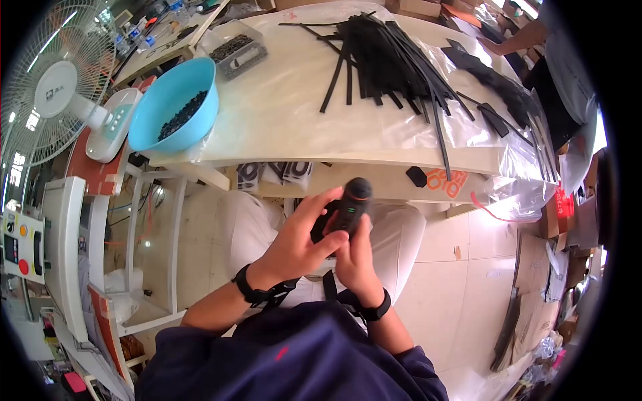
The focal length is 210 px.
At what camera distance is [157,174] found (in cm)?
102.1

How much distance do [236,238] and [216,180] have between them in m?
0.22

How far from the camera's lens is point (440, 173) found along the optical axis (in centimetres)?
63.8

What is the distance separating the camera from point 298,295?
0.47 meters

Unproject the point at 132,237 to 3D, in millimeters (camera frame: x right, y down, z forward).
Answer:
(-1095, 257, 1007)

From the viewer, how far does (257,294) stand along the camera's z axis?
0.29 metres

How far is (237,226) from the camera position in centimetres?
55.2

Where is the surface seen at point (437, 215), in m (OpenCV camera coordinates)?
(0.785, 0.097, 0.973)

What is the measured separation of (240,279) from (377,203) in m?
0.62

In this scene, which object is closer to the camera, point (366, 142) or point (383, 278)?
point (366, 142)

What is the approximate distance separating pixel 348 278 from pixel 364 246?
0.174 ft

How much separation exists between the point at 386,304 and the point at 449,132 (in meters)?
0.35

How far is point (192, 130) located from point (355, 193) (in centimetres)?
29.3

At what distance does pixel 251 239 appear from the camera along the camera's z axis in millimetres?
546

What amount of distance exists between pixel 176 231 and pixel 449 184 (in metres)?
1.28

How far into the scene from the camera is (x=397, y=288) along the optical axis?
0.46 meters

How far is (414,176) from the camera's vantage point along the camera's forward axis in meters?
0.66

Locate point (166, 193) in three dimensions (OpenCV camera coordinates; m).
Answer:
(-0.922, -0.033, 1.221)

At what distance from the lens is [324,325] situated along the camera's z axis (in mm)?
298

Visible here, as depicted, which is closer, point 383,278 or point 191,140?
point 191,140
